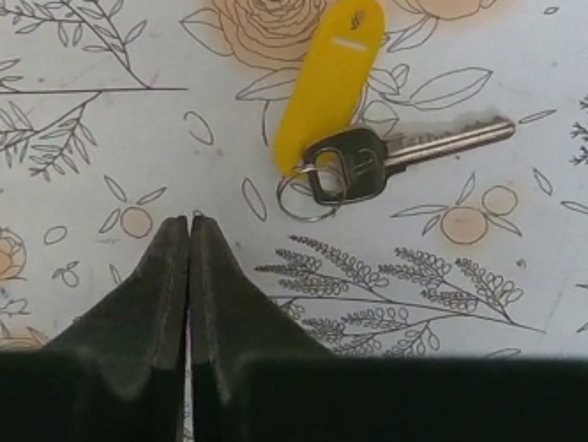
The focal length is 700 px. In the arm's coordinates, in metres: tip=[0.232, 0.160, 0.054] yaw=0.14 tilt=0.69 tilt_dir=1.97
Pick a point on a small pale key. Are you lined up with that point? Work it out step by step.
Small pale key: pixel (369, 158)
Spot straight below the gripper: (224, 180)
Gap right in the picture ≈ 0.038 m
Gap up in the picture ≈ 0.009 m
Picture right, in the arm's axes = (cos(yaw), sin(yaw)) = (cos(0.14), sin(0.14)) = (0.990, 0.140)
Picture up, in the arm's axes = (-sin(yaw), cos(yaw)) = (-0.140, 0.990)
Move = gap right × picture right + gap up × picture up = 0.038 × (0.990, 0.140) + 0.009 × (-0.140, 0.990) = (0.036, 0.014) m
New position = tip + move = (0.232, 0.160) + (0.036, 0.014) = (0.268, 0.174) m
Distance to move = √(0.036² + 0.014²) = 0.039 m
Lined up (within 0.02 m)? 0.039 ≥ 0.02, so no
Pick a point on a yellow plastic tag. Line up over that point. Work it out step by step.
Yellow plastic tag: pixel (350, 29)
Spot straight below the gripper: (224, 180)
Gap right in the picture ≈ 0.031 m
Gap up in the picture ≈ 0.042 m
Picture right, in the arm's axes = (cos(yaw), sin(yaw)) = (cos(0.14), sin(0.14)) = (0.990, 0.140)
Picture up, in the arm's axes = (-sin(yaw), cos(yaw)) = (-0.140, 0.990)
Move = gap right × picture right + gap up × picture up = 0.031 × (0.990, 0.140) + 0.042 × (-0.140, 0.990) = (0.025, 0.046) m
New position = tip + move = (0.232, 0.160) + (0.025, 0.046) = (0.257, 0.206) m
Distance to move = √(0.025² + 0.046²) = 0.052 m
Already lined up (within 0.02 m)? 0.052 ≥ 0.02, so no
